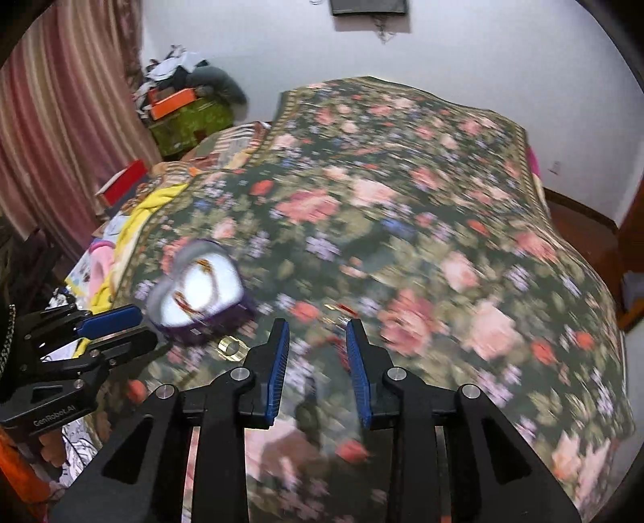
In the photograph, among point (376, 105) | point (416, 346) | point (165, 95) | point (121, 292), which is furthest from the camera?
point (165, 95)

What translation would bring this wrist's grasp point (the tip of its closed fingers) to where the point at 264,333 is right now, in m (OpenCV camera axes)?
(-0.041, 0.018, 0.065)

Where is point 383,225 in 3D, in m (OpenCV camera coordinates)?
(0.064, -0.037, 0.219)

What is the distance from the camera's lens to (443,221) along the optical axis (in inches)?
8.32

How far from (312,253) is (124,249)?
34.7 centimetres

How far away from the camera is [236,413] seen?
0.199 ft

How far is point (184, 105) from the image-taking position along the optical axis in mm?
1085

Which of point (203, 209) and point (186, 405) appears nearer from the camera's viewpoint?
point (186, 405)

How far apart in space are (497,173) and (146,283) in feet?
2.29

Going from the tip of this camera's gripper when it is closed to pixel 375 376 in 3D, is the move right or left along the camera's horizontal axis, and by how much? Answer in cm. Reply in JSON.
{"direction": "right", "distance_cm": 2.0}

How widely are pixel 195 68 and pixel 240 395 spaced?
66.60 inches

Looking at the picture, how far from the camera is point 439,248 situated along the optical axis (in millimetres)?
200

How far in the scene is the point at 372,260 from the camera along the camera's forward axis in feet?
0.69

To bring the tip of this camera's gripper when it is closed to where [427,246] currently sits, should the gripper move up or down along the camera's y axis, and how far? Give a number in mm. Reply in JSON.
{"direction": "up", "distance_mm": 54}

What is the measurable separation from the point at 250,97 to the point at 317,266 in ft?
5.42

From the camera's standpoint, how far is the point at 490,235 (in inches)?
8.12

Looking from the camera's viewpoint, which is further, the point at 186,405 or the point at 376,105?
the point at 376,105

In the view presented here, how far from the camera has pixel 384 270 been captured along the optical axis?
205 mm

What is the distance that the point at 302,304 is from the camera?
212 mm

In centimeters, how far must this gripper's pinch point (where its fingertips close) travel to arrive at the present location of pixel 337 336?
6.5

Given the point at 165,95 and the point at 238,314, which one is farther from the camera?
the point at 165,95

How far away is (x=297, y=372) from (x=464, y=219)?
21.4 centimetres

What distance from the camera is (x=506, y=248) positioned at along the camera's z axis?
0.19 metres

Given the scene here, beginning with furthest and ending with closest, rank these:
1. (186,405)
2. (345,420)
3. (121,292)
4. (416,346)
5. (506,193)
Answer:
1. (506,193)
2. (121,292)
3. (416,346)
4. (345,420)
5. (186,405)

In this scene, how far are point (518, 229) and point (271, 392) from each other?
0.29 metres

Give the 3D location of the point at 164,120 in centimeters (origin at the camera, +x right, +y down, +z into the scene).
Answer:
(-91.5, -89.8, 112.8)

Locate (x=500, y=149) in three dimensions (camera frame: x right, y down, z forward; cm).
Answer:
(48.5, -30.1, 45.4)
